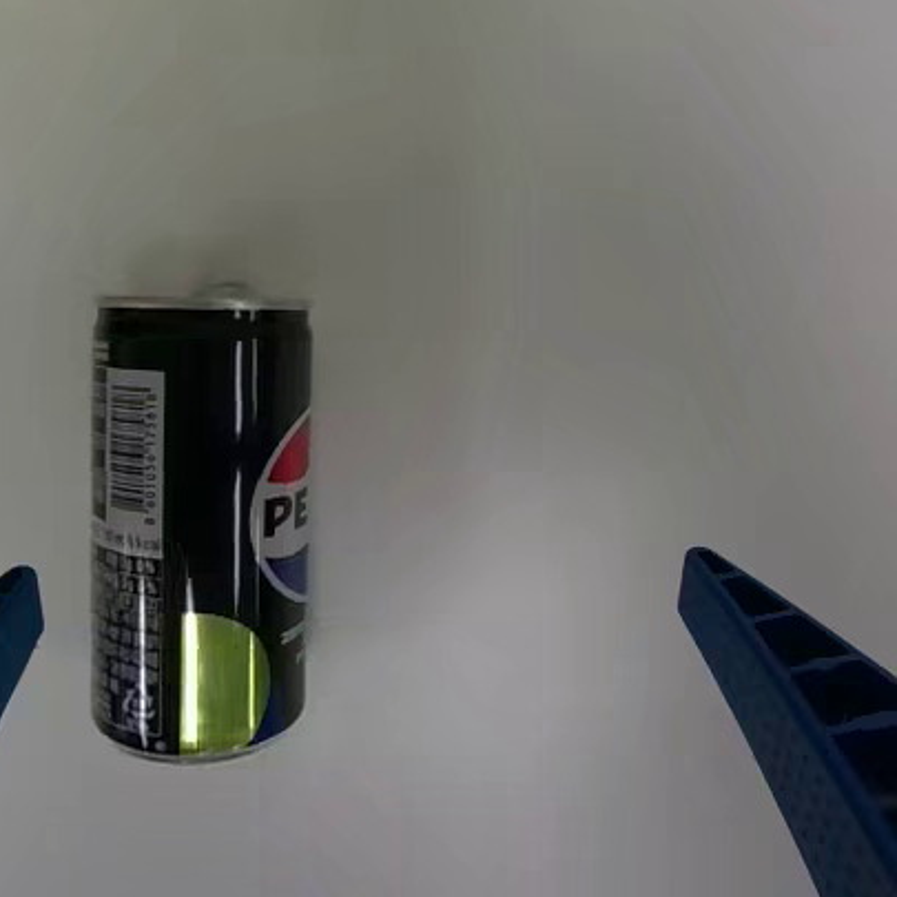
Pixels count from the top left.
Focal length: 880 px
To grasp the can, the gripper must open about 5cm.
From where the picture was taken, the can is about 19cm away.
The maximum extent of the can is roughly 10cm.
